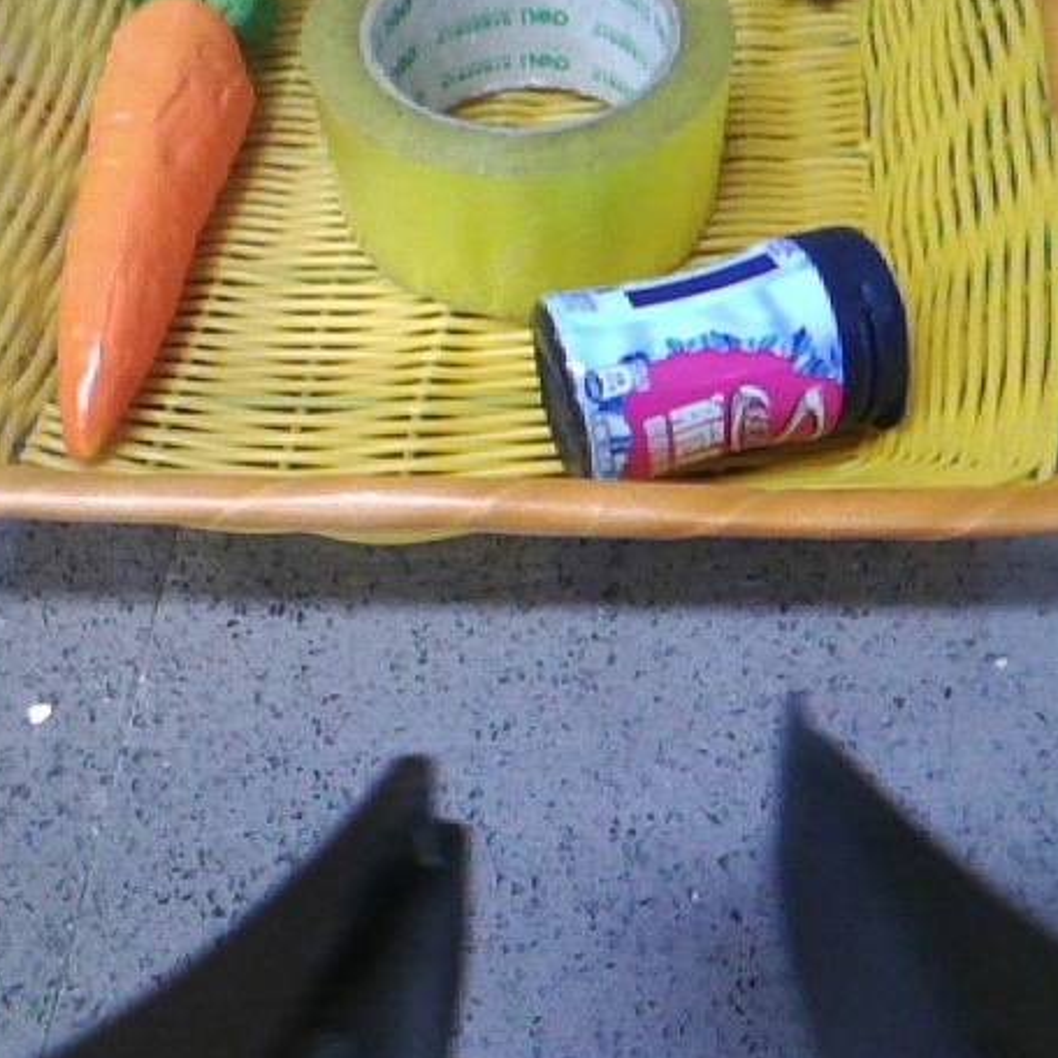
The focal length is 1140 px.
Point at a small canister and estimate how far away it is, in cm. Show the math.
Position in the image: (718, 356)
Edge pixels: (704, 268), (748, 454)
Span in the image = √((748 - 704)² + (454 - 268)²) = 191 px
True span ≈ 4.3 cm
Distance from the camera = focal length × true span / span in the image = 1140 × 4.3 / 191 = 25.7 cm
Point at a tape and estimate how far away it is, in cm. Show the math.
Position in the image: (520, 140)
Edge pixels: (330, 154), (720, 154)
Span in the image = 720 - 330 = 390 px
True span ≈ 9.9 cm
Distance from the camera = focal length × true span / span in the image = 1140 × 9.9 / 390 = 28.9 cm
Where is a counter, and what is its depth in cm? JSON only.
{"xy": [599, 662], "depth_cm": 26.7}
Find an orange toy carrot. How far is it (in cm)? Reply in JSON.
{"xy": [147, 212], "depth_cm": 29.5}
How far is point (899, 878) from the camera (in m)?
0.085
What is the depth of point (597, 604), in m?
0.274
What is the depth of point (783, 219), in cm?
32.8
